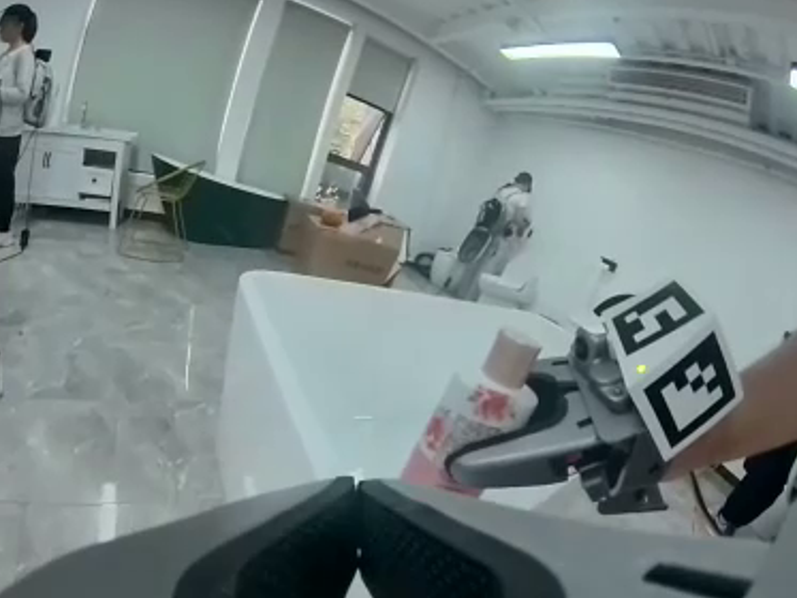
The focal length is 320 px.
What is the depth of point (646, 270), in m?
2.49
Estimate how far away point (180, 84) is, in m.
2.44
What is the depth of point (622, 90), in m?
2.12
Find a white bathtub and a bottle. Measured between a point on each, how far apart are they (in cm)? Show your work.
White bathtub: pixel (338, 370), depth ≈ 101.8 cm
Bottle: pixel (490, 400), depth ≈ 19.7 cm
Offset in the image plane ≈ 17.6 cm
Depth offset = 101.8 - 19.7 = 82.1 cm
Distance = √(offset in the image plane² + depth offset²) = √(17.6² + 82.1²) = 84.0 cm
